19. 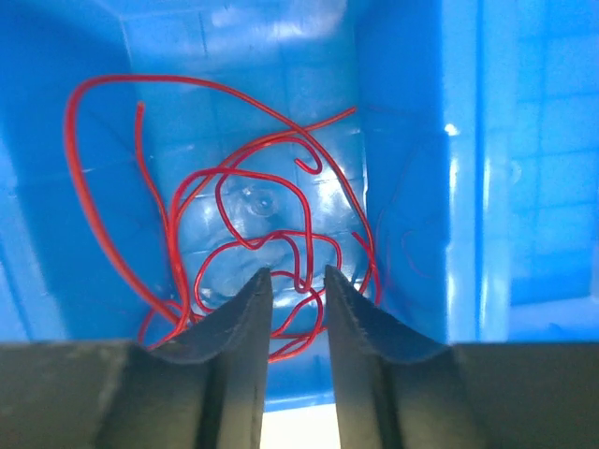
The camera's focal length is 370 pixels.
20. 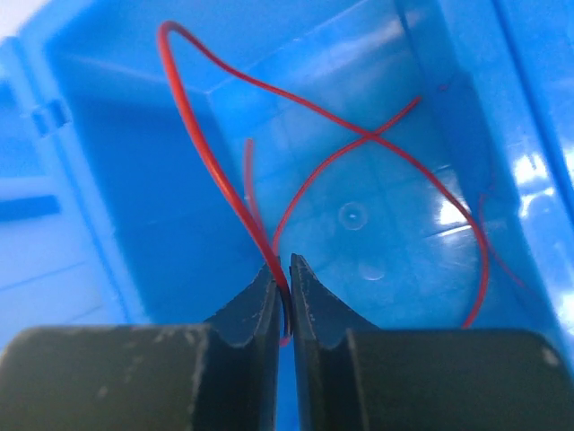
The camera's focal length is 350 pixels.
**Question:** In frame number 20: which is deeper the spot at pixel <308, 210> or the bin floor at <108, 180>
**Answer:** the spot at pixel <308, 210>

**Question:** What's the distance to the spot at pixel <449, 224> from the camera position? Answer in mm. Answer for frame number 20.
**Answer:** about 193 mm

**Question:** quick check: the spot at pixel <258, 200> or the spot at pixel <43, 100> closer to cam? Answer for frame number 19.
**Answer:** the spot at pixel <43, 100>

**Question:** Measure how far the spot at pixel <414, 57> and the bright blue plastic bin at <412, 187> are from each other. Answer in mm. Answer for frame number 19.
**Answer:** about 47 mm

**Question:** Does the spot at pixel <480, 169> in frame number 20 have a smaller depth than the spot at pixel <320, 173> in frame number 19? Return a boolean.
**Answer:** true

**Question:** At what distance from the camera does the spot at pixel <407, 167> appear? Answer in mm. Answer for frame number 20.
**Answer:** about 196 mm

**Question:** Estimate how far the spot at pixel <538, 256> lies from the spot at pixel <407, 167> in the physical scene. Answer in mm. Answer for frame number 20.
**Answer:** about 115 mm

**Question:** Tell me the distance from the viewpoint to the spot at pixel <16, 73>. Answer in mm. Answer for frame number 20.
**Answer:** about 139 mm

